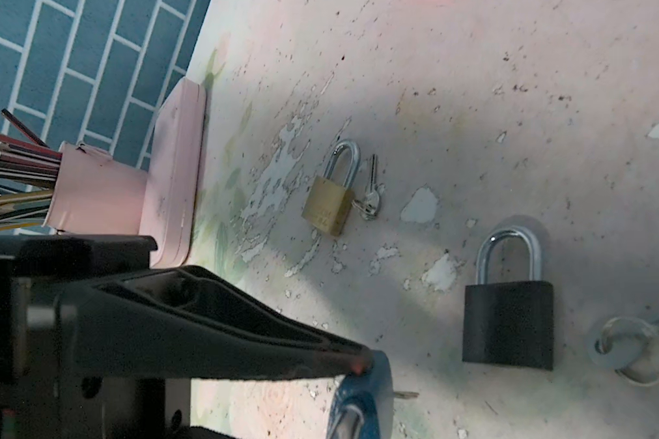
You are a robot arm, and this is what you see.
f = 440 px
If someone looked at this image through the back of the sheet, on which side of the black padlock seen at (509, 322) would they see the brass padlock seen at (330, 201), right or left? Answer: Right
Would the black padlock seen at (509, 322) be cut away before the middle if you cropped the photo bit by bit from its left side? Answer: No
